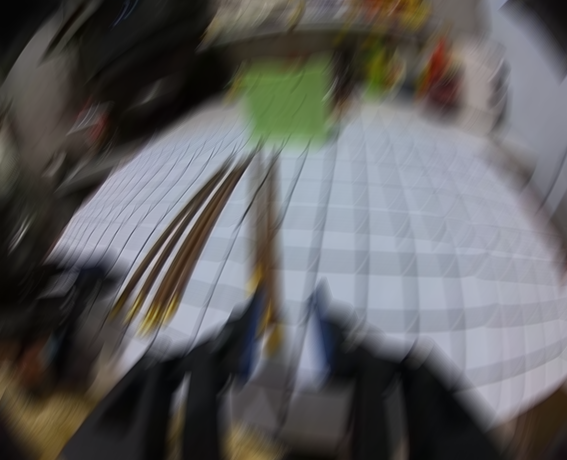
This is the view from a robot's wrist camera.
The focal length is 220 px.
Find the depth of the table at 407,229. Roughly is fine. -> approximately 185 millimeters
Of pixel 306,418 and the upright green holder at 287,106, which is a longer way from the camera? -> the upright green holder at 287,106
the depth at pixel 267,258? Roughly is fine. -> approximately 184 millimeters
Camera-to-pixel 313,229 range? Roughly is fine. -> approximately 202 millimeters
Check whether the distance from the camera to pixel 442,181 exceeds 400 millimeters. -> nope
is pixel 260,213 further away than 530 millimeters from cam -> nope
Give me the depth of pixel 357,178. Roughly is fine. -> approximately 249 millimeters
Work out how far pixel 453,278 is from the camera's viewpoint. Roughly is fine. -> approximately 142 millimeters
